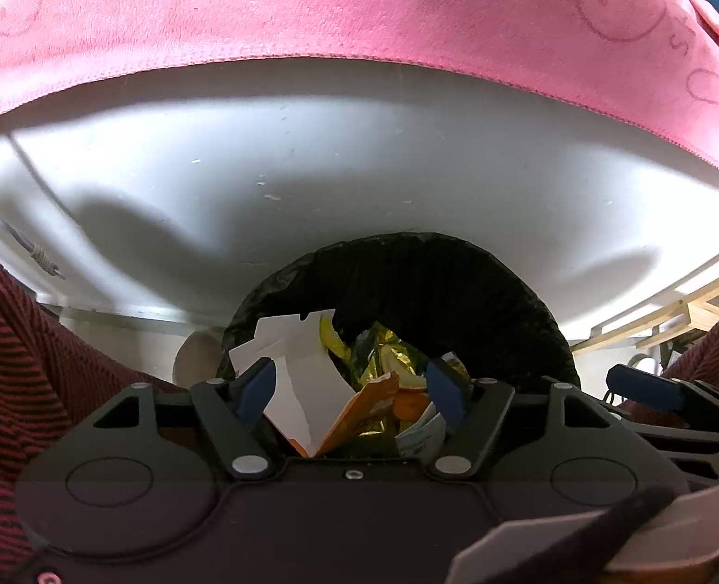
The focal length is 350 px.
<question>Which is the closer of the two, point (249, 272) or point (191, 348)?</question>
<answer>I'd say point (249, 272).</answer>
<question>Which is the closer of the two, point (468, 446) or point (215, 124)?</question>
<answer>I'd say point (468, 446).</answer>
<question>Which is the closer of the two, point (293, 354) or point (259, 74)?</question>
<answer>I'd say point (259, 74).</answer>
<question>Estimate the distance between the camera and point (153, 486). Report lengths in centimeters.</question>
<answer>I'd say 4.7 cm.</answer>
